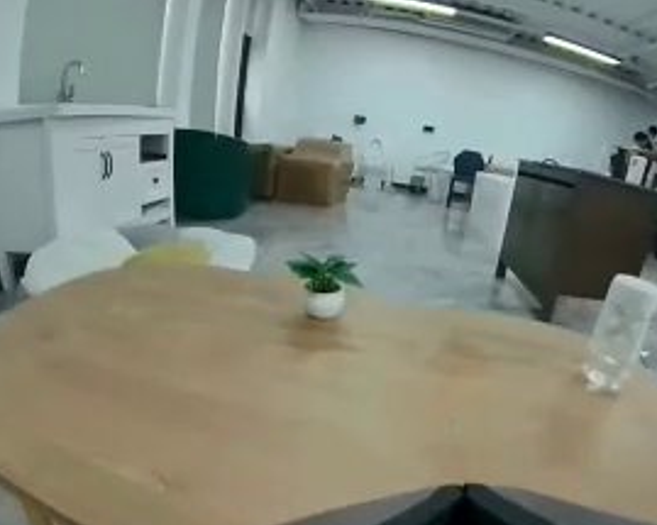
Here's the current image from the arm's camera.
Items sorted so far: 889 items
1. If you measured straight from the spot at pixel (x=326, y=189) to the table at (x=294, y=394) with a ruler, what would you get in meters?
That's roughly 3.61 m.
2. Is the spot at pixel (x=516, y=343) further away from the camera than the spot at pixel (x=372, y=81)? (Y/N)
N
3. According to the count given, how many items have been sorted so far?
So far, 889 items have been sorted.
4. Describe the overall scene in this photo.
The photo shows an indoor room with white walls, a shiny grey floor and long ceiling lights. Furniture, including a cabinet with a tap, sits around the room, with brown boxes further back. In the foreground is a wooden surface with a few things on it.
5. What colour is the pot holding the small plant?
White
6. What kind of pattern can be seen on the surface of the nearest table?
Light wood grain
